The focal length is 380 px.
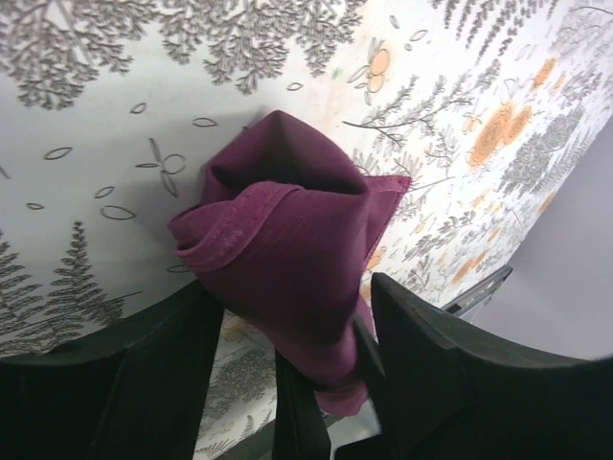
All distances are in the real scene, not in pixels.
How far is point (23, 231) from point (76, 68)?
42 mm

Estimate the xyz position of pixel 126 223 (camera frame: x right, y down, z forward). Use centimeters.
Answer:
(-5.1, -0.3, 11.0)

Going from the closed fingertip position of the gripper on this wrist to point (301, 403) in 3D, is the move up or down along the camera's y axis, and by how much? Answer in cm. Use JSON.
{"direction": "down", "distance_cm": 5.9}

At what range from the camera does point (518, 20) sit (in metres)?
0.19

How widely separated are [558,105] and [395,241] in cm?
20.5

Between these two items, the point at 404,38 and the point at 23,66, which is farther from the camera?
the point at 404,38

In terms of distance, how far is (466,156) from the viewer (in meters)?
0.25

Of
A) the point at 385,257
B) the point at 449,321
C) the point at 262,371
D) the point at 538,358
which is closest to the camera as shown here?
the point at 538,358

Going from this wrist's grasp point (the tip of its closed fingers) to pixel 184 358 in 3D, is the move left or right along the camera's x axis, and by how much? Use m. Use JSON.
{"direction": "left", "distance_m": 0.030}

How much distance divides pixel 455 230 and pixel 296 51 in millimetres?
258

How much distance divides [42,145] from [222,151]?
48 millimetres

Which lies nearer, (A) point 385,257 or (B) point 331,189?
(B) point 331,189

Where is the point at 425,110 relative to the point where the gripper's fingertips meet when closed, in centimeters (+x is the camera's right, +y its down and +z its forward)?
(6.3, -7.8, 3.2)

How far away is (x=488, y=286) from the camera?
620mm

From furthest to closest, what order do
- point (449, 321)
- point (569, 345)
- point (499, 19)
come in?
point (569, 345), point (499, 19), point (449, 321)

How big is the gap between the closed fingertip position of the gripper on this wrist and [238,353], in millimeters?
73

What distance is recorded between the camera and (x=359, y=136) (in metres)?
0.16

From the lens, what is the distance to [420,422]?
0.09m

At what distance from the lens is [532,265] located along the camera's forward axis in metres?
0.64

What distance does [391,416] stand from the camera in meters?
0.12

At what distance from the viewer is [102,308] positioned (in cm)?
12.2

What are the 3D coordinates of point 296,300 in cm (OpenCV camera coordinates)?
(-0.1, 2.0, 11.4)

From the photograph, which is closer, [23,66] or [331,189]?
[23,66]

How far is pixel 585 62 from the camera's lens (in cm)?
29.6

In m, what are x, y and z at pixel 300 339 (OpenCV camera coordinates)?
(0.000, 0.036, 0.128)

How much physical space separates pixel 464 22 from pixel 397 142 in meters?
0.06

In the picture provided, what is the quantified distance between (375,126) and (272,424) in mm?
251
